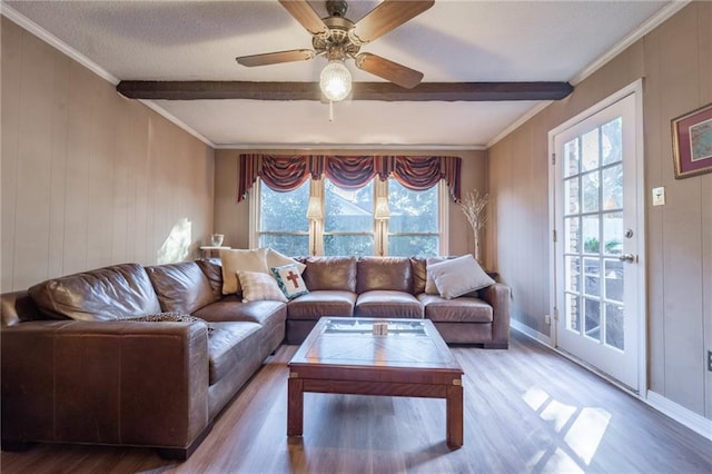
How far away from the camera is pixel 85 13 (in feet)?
6.43

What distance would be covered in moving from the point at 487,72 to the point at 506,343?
93.4 inches

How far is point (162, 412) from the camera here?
1.49m

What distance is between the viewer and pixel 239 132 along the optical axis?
4129 mm

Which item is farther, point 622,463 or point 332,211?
point 332,211

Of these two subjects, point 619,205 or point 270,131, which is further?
point 270,131

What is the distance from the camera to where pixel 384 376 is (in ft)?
5.33

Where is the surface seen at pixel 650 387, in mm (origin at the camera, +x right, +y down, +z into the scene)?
(1844, 945, 2045)

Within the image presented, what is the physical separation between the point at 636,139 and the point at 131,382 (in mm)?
3206

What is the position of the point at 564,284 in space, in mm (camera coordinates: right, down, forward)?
(1859, 421, 2908)

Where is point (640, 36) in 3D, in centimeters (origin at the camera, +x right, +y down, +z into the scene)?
(183, -129, 210)

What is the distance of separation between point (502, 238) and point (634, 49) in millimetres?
2328

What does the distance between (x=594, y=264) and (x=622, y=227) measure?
16.2 inches

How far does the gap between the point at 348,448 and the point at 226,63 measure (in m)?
2.73

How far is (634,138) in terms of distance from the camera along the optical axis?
2.15 m

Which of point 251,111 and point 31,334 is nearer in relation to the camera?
point 31,334

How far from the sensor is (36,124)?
2.08m

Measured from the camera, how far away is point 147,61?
8.19 ft

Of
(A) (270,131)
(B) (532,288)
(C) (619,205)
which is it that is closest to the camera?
(C) (619,205)

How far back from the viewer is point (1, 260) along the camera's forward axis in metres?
1.88

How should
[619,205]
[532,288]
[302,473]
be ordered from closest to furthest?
1. [302,473]
2. [619,205]
3. [532,288]

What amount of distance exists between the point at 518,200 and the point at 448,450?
2.91 meters

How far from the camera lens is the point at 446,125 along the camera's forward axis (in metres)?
3.78
